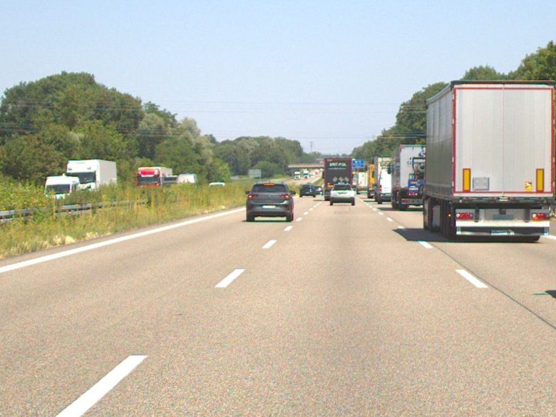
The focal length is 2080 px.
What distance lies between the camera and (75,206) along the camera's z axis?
5772cm

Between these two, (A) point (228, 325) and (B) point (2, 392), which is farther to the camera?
(A) point (228, 325)

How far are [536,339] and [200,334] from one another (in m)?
3.26

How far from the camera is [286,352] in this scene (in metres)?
18.2

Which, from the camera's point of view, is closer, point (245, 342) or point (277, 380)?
point (277, 380)

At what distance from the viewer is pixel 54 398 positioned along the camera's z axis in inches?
570

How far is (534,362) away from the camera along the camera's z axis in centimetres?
1733

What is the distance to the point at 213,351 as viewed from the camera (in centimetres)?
1838

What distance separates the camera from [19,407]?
14.0m

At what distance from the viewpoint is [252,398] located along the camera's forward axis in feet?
47.7

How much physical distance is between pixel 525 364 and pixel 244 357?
2439 mm

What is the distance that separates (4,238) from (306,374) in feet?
83.0

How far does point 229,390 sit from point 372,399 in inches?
47.5

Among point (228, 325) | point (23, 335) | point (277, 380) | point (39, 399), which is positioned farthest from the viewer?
point (228, 325)

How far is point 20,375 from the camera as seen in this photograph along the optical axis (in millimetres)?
16103

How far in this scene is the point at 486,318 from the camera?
22595 mm

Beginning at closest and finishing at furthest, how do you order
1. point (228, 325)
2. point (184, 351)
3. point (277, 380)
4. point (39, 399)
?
1. point (39, 399)
2. point (277, 380)
3. point (184, 351)
4. point (228, 325)

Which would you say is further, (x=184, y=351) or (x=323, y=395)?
(x=184, y=351)

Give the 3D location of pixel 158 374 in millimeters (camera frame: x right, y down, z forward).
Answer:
(-931, 1280, 16205)

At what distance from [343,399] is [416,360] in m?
3.09

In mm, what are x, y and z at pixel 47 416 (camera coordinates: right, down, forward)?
(-1471, 1319, 13375)

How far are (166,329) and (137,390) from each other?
619 centimetres

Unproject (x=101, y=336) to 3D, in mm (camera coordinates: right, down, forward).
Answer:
(-1700, 1225, 20148)
